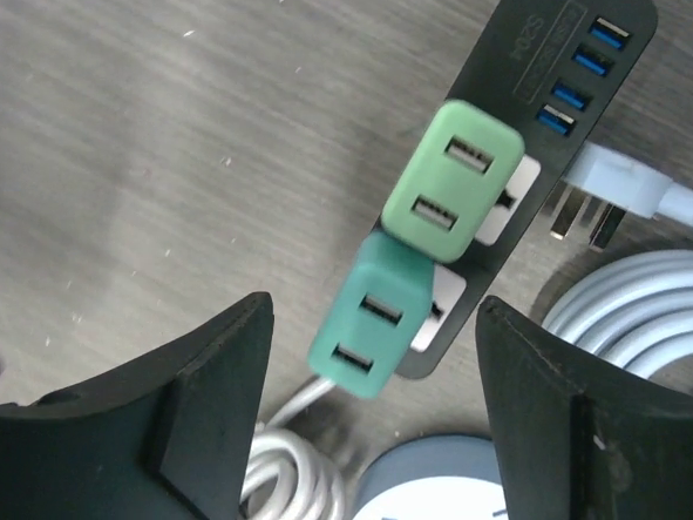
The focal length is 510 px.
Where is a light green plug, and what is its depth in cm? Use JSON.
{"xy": [452, 181], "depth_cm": 13.3}
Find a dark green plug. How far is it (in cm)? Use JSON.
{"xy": [387, 286], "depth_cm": 14.3}
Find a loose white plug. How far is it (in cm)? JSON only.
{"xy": [617, 186], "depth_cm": 16.9}
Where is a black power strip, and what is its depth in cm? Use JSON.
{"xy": [576, 87], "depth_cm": 16.4}
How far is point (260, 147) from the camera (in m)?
0.216
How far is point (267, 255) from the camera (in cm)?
22.7
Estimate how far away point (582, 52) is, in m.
0.164
